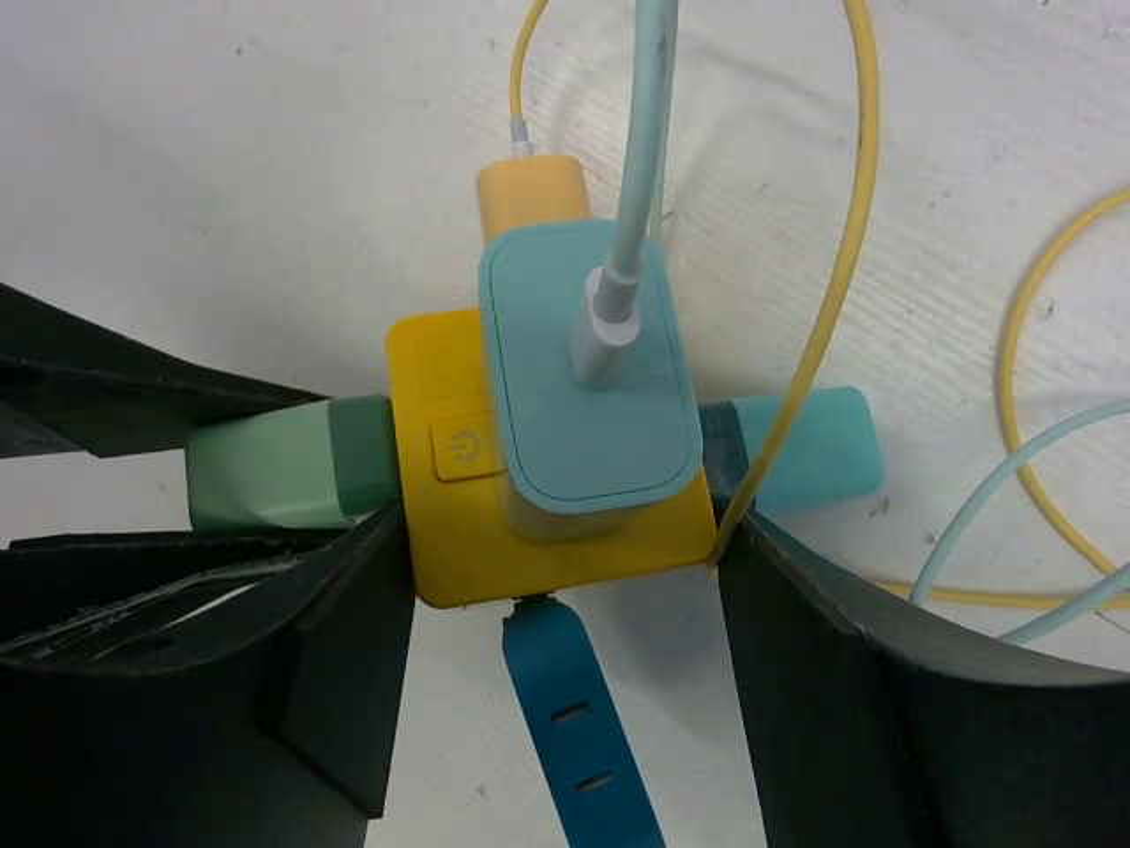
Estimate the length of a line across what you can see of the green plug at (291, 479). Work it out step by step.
True size ≈ 2.5 cm
Edge pixels: (284, 409), (297, 529)
Apparent size = √((297 - 284)² + (529 - 409)²) = 121 px
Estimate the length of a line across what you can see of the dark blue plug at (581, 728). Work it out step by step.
True size ≈ 1.6 cm
Edge pixels: (536, 745), (617, 715)
Apparent size = √((617 - 536)² + (745 - 715)²) = 86 px
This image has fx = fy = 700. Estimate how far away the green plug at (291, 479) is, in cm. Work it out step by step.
Distance = focal length × true size / apparent size = 700 × 2.5 / 121 = 14.5 cm
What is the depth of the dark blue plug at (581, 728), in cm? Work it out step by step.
Distance = focal length × true size / apparent size = 700 × 1.6 / 86 = 13.0 cm
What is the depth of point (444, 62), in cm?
21.6
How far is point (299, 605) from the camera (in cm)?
8.9
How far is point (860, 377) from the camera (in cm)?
18.9
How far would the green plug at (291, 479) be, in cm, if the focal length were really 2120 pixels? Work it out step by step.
Distance = focal length × true size / apparent size = 2120 × 2.5 / 121 = 43.8 cm
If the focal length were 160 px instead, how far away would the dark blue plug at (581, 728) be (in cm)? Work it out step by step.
Distance = focal length × true size / apparent size = 160 × 1.6 / 86 = 3.0 cm
